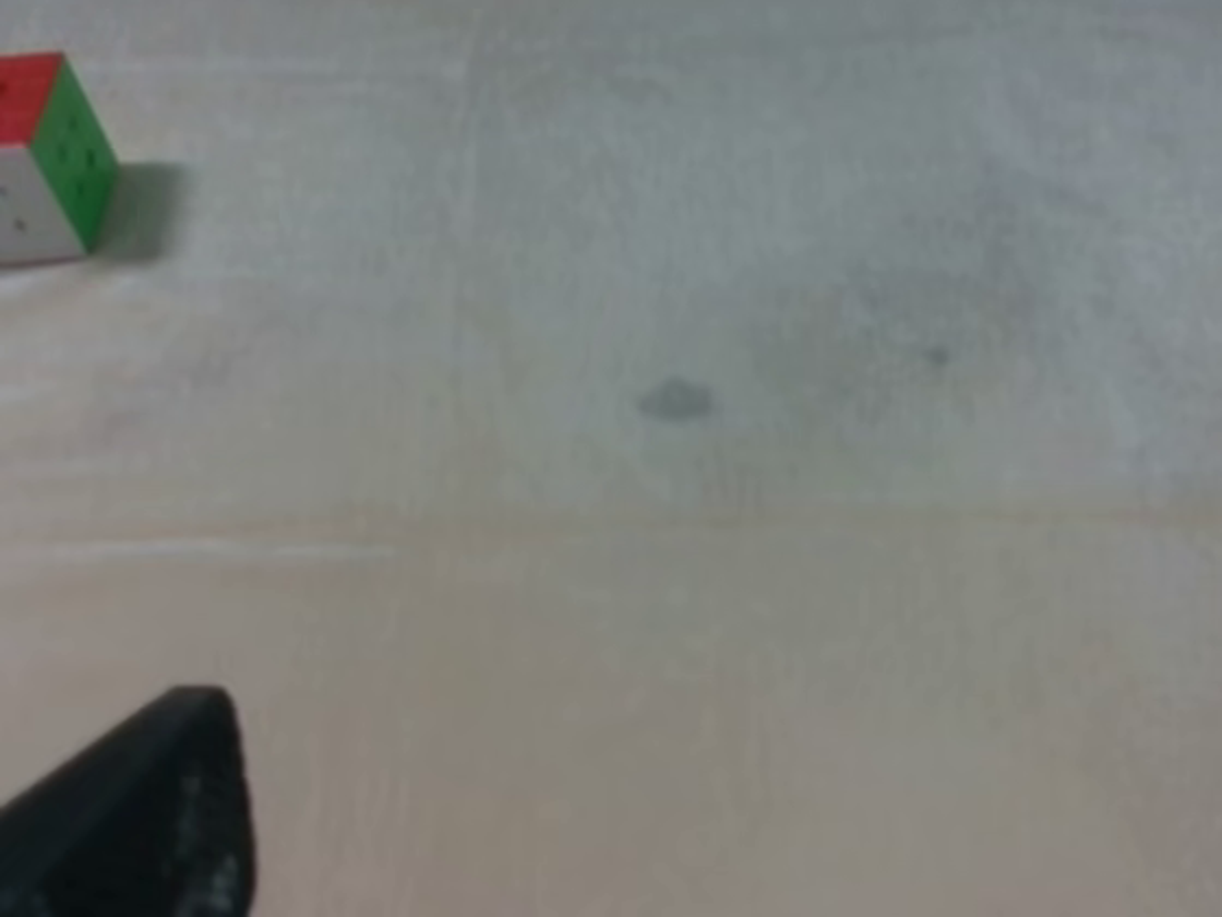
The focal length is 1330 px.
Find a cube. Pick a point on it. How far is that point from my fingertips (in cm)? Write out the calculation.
Where the fingertips would meet: pixel (729, 725), depth ≈ 12.0 cm
Cube: pixel (49, 160), depth ≈ 50.3 cm
Ahead = object depth - fingertip depth = 50.3 - 12.0 = 38.3 cm
Right of the fingertips ≈ -24.7 cm
Down from the fingertips ≈ -11.8 cm
Total distance = √(ahead² + right² + down²) = √(38.3² + (-24.7)² + (-11.8)²) = 47.1 cm
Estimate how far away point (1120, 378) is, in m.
0.48
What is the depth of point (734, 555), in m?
0.43
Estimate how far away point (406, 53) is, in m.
0.62
